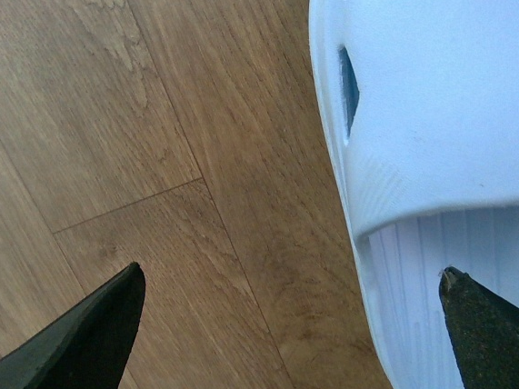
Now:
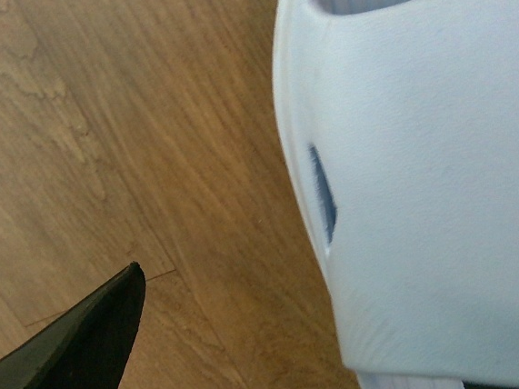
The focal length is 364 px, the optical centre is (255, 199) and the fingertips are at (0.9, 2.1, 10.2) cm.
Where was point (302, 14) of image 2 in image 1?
out of view
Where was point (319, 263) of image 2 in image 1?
[334, 169]
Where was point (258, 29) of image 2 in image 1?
out of view
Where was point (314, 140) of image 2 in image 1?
[343, 40]
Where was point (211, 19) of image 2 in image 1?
out of view
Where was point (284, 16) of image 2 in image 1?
out of view
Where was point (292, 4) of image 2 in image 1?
out of view
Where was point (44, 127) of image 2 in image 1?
[100, 36]
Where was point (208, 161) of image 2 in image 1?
[245, 72]
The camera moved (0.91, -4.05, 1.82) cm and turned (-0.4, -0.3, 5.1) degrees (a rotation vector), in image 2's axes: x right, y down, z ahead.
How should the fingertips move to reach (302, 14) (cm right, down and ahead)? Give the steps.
In image 1: out of view, so can't triangulate
Depth ≈ 9.0 cm
Right of the camera = (x − centre x) × depth ÷ focal length = (302 − 255) × 9.0 ÷ 364 = 1.2 cm
Down from the camera = (y − centre y) × depth ÷ focal length = (14 − 199) × 9.0 ÷ 364 = -4.6 cm
Offset = (right, down, depth) − fingertips = (1.2, -4.6, 9.0) − (0.9, 2.1, 10.2) = (0.3, -6.7, -1.2) cm
Would the fingertips close on that exact spot? no
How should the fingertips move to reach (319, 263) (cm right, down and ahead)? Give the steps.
In image 1: (334, 169)
Lens distortion: small
Without the rotation = (334, 169) rotated by (0.4, 0.3, -5.1) degrees = (333, 159)
Disparity in y = 159 − 263 = -104 px
Pixels from centre = 159 − 199 = -40 px
Depth = (focal length × move down − pixels from centre × move ahead) ÷ disparity = (364 × (-4.05) − (-40) × 1.82) ÷ (-104) = (-1474.2 − (-72.8)) ÷ (-104) = -1401.4 ÷ (-104) = 13.5 cm
Right of the camera = (x − centre x) × depth ÷ focal length = (319 − 255) × 13.5 ÷ 364 = 2.4 cm
Down from the camera = (y − centre y) × depth ÷ focal length = (263 − 199) × 13.5 ÷ 364 = 2.4 cm
Offset = (right, down, depth) − fingertips = (2.4, 2.4, 13.5) − (0.9, 2.1, 10.2) = (1.5, 0.3, 3.3) cm
Would the fingertips close on that exact spot? no
